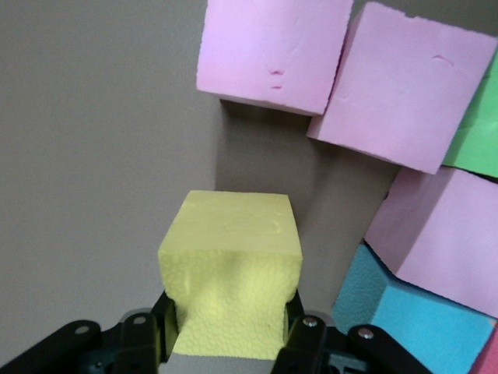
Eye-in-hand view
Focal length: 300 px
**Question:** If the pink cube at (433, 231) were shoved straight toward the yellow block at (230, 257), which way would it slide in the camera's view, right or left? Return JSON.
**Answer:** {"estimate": "left"}

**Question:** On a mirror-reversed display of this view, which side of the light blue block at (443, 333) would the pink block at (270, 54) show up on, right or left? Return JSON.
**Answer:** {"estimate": "right"}

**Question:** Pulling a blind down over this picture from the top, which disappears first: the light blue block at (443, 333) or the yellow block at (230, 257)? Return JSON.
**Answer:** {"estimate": "the yellow block"}

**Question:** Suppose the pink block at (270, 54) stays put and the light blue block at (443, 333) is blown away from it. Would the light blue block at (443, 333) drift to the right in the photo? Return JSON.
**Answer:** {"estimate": "yes"}

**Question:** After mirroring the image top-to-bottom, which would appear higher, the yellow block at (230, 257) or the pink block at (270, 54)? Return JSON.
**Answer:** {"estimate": "the yellow block"}

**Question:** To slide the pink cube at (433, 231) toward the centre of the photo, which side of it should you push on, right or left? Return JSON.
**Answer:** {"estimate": "right"}

